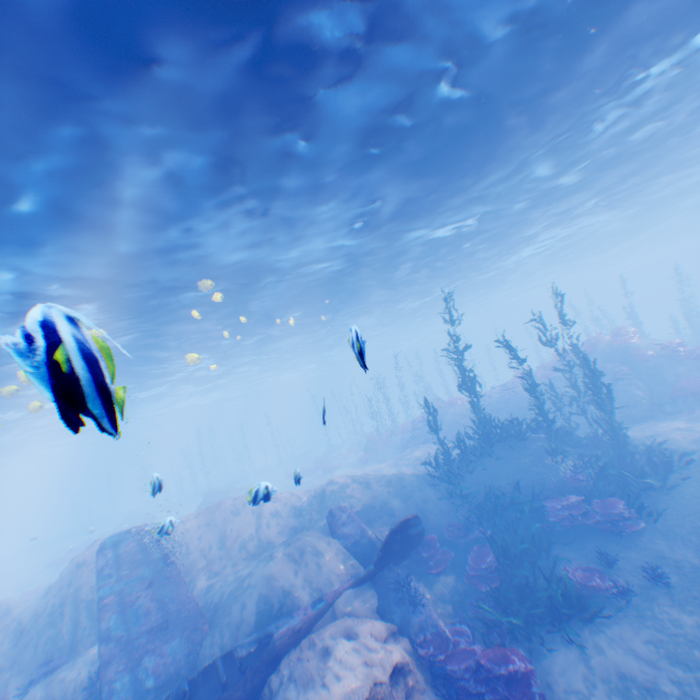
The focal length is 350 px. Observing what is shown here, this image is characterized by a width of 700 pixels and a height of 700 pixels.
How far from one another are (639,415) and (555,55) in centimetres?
1690

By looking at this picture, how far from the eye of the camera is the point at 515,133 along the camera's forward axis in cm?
1229

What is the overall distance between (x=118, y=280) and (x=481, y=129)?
1387 cm

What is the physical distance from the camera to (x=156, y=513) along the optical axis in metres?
40.6

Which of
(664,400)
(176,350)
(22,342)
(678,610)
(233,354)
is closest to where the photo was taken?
(22,342)

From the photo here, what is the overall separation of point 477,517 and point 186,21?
14805 mm

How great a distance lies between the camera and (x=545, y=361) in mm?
24953

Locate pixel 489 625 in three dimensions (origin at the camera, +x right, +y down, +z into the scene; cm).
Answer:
(352, 695, 884)

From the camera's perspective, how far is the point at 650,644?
24.6ft

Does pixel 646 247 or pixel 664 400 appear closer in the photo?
pixel 664 400

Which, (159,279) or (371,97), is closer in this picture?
(371,97)

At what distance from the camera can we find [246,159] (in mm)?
9312

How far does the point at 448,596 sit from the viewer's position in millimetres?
10117

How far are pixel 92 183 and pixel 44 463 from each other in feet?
305

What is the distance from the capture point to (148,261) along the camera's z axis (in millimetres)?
12562

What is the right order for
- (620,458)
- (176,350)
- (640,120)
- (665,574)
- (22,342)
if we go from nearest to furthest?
(22,342) < (665,574) < (620,458) < (640,120) < (176,350)

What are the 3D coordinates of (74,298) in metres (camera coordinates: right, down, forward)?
(-10.48, -1.98, 13.33)

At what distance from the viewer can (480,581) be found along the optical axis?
1005 cm

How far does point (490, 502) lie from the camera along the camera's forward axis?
12133 millimetres

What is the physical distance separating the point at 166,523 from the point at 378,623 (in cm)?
584

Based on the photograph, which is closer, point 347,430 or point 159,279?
point 159,279

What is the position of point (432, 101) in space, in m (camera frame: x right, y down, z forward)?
(2.24, -6.74, 9.48)

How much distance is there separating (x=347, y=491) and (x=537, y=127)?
50.9ft
